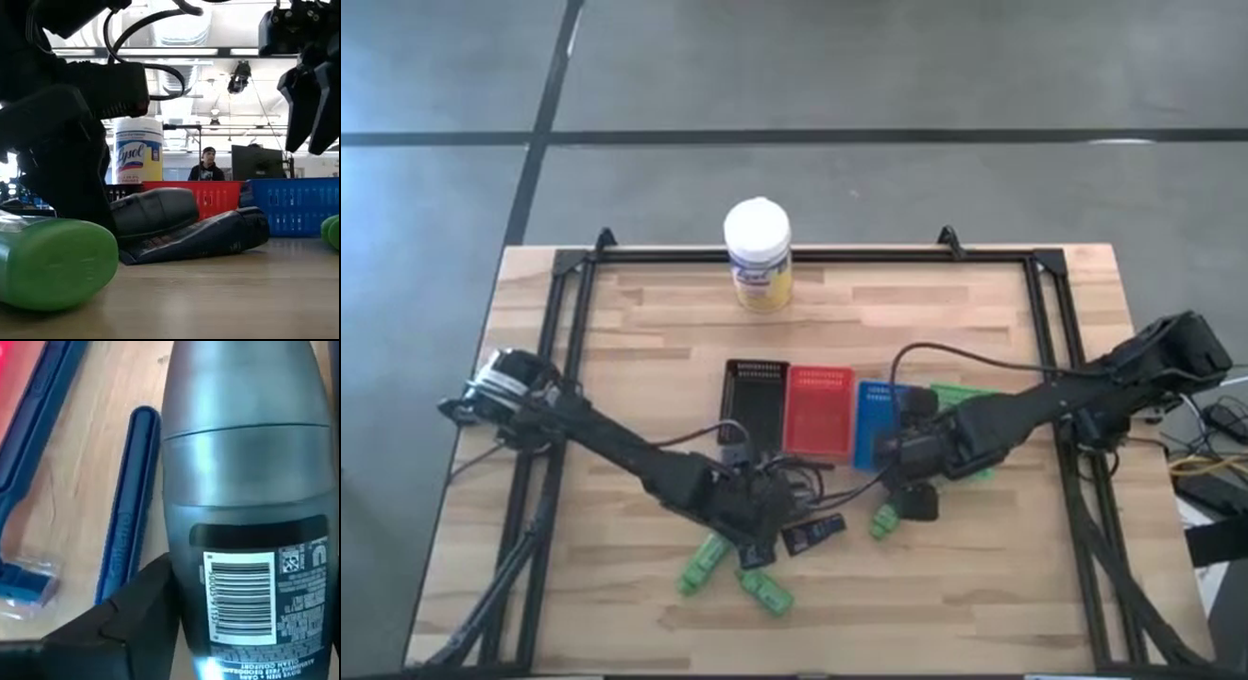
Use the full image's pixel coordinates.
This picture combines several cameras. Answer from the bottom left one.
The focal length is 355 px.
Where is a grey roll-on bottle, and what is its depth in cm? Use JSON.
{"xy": [251, 481], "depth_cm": 7.2}
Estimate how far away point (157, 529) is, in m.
0.109
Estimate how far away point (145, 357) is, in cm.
12.0
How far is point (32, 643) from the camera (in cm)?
3.6
